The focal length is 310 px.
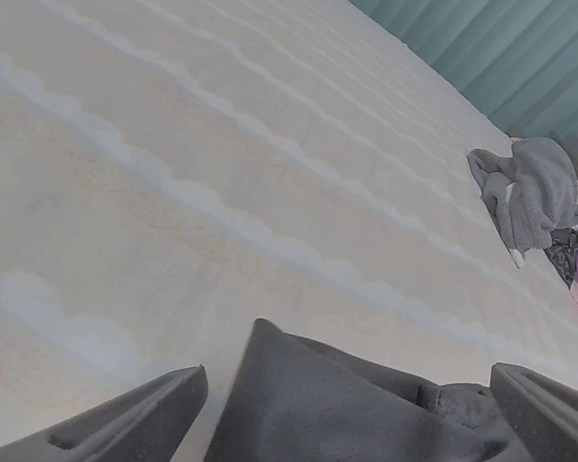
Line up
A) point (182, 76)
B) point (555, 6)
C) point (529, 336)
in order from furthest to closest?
point (555, 6) > point (529, 336) > point (182, 76)

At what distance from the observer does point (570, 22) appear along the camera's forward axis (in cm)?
80.6

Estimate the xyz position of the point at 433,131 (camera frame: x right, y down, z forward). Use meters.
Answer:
(0.207, -0.148, 0.403)

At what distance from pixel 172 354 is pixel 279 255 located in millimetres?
65

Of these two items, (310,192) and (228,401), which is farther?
(310,192)

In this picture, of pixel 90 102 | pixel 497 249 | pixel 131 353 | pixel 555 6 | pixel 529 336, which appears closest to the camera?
pixel 131 353

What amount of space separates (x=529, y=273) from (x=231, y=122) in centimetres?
36.1

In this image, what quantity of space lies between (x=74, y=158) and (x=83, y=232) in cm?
3.8

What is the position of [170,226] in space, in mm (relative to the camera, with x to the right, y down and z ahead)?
(-50, -2, 128)

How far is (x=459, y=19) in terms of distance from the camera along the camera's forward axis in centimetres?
101.9

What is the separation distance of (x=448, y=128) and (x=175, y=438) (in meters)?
0.557

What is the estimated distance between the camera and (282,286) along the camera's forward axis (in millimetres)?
137

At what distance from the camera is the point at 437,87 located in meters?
0.700

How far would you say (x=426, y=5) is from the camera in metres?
1.030

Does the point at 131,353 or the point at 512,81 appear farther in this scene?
the point at 512,81

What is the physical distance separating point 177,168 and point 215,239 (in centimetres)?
4.2

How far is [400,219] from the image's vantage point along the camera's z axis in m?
0.215

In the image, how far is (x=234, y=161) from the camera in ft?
0.550

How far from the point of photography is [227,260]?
5.17 inches

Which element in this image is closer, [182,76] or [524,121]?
[182,76]

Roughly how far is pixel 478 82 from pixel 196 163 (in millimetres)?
1513

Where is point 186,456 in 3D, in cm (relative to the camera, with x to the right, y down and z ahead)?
(-3.4, 6.9, 8.3)

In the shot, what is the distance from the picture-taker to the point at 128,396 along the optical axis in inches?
2.87
